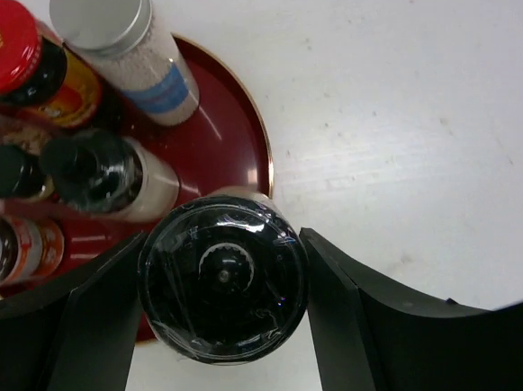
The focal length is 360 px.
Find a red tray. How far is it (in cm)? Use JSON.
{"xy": [218, 149], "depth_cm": 33.9}
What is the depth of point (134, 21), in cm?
20.0
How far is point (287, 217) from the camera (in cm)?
32.8
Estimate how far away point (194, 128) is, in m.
0.34
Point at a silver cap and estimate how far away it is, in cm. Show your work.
Position in the image: (100, 12)
Opposite edges: (50, 15), (150, 15)
Size in the image = 150 - 50 = 100 px
Physical size ≈ 5.8 cm
Depth = focal length × physical size / size in the image = 360 × 5.8 / 100 = 20.9 cm
